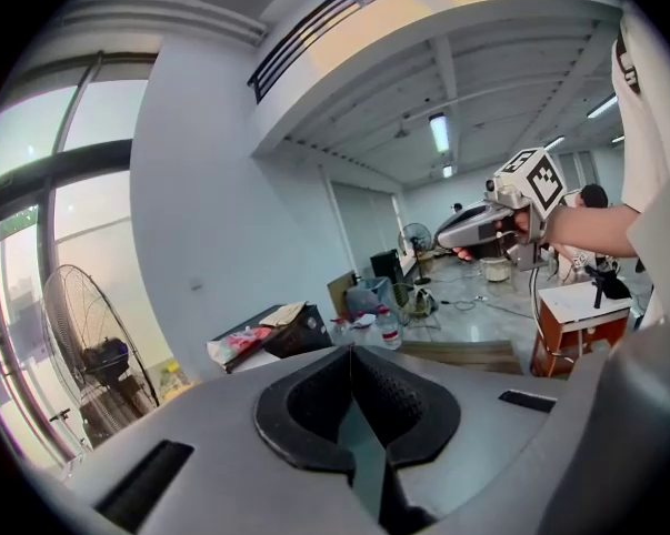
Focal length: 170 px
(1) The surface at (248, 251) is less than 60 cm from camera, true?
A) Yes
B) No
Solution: B)
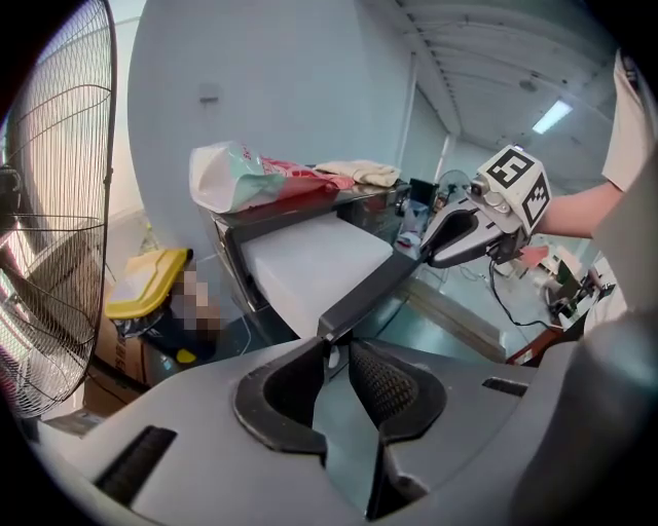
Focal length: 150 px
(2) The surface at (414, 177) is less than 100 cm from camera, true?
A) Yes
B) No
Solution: B)
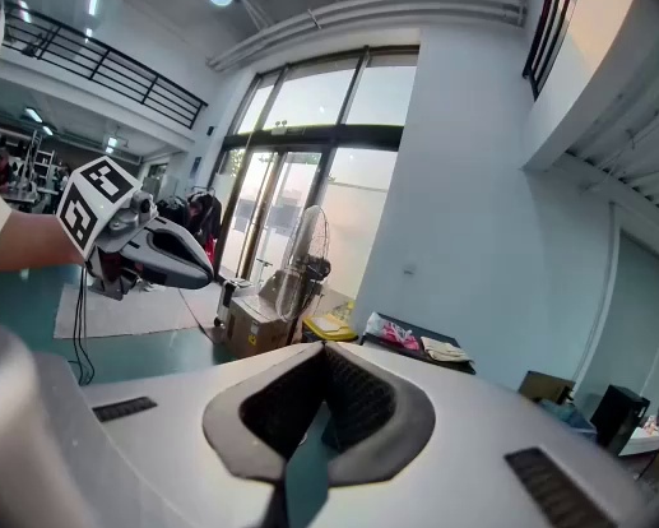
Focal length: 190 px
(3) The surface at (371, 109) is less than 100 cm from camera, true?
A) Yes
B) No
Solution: B)
